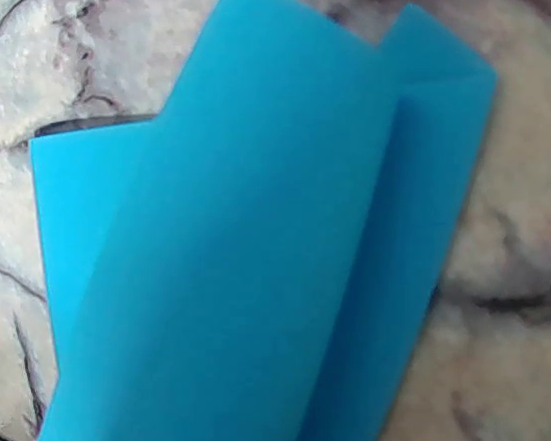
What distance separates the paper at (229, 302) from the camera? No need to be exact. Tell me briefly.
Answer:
Roughly 8 centimeters.
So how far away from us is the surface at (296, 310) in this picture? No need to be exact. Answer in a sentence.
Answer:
I'd estimate 8 centimeters.
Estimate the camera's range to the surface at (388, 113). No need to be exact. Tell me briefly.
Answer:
7 centimeters or so.
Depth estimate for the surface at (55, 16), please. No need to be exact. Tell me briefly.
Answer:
11 centimeters, roughly.
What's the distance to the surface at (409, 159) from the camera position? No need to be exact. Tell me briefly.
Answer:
8 centimeters or so.
